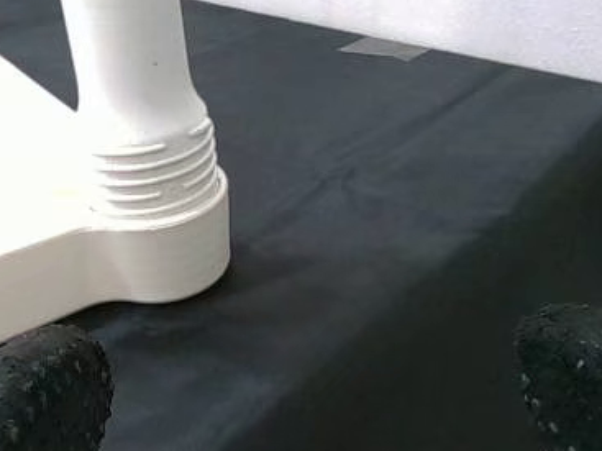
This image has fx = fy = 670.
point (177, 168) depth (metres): 0.250
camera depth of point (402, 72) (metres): 0.480
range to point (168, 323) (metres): 0.252
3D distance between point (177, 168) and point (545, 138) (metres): 0.227
